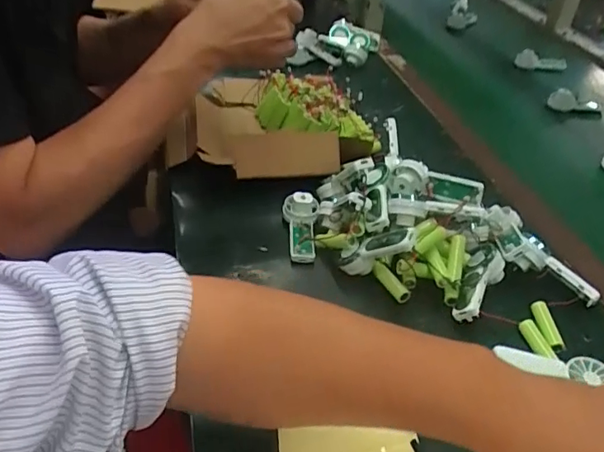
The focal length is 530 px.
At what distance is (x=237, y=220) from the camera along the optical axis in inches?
24.30

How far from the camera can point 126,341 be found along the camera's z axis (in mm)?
270

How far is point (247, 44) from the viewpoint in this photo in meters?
0.549

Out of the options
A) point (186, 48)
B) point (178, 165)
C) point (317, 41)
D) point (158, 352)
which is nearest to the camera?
point (158, 352)

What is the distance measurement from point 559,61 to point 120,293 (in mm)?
1025

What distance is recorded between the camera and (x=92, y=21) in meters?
0.758

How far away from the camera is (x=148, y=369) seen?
0.272 meters

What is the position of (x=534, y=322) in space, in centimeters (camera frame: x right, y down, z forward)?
(21.1, 8.7, 47.7)

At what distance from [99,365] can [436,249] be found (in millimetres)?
341

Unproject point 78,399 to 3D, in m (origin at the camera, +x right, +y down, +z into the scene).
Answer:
(-0.105, 0.082, 0.247)

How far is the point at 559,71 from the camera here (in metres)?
1.020

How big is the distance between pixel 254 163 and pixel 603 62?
31.38 inches

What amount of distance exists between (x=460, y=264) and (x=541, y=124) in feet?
1.340

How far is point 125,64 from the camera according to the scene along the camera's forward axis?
0.863m

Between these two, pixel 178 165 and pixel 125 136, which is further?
pixel 178 165

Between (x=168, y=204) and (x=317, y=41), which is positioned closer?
(x=168, y=204)

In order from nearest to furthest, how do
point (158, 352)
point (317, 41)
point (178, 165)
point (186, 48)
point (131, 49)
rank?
1. point (158, 352)
2. point (186, 48)
3. point (178, 165)
4. point (131, 49)
5. point (317, 41)

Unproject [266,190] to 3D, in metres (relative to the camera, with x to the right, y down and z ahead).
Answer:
(-0.042, -0.042, 0.613)

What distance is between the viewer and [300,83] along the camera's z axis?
0.757m

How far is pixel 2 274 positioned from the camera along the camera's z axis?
0.256 m

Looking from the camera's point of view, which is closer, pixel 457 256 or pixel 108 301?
pixel 108 301

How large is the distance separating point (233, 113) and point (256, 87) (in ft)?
0.260

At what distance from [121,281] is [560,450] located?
0.821 feet
